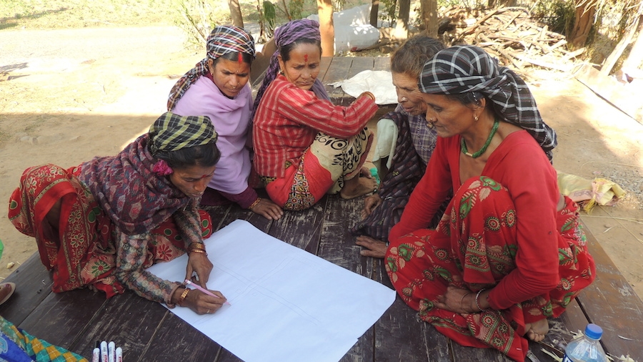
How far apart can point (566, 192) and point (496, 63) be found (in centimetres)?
214

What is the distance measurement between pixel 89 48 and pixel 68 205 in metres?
7.55

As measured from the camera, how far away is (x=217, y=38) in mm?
2020

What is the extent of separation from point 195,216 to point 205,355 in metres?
0.64

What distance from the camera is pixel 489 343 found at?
56.0 inches

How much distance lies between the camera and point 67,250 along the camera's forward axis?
5.29ft

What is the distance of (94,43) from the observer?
26.8 feet

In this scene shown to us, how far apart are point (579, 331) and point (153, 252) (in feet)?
5.66

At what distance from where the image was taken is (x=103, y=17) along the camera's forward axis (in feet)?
34.1

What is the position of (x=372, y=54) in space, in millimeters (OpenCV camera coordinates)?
(876, -2175, 7129)

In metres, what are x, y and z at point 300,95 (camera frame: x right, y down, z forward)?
(-0.10, -0.41, 2.00)

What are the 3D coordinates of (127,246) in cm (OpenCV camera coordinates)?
(-74, 25, 158)

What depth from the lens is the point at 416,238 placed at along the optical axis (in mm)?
1725

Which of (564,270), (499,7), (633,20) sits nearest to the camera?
(564,270)

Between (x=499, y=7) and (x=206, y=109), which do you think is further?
(x=499, y=7)

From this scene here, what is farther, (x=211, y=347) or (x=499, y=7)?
(x=499, y=7)

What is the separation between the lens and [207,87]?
2096 mm

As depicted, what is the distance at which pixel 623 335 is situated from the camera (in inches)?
58.2

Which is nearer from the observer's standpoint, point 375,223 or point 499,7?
point 375,223

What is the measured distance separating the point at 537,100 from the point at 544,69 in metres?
1.00

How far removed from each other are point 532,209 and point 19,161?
4.54 metres

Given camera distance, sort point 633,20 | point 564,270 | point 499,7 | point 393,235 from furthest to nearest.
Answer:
point 499,7, point 633,20, point 393,235, point 564,270

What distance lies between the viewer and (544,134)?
1.34m
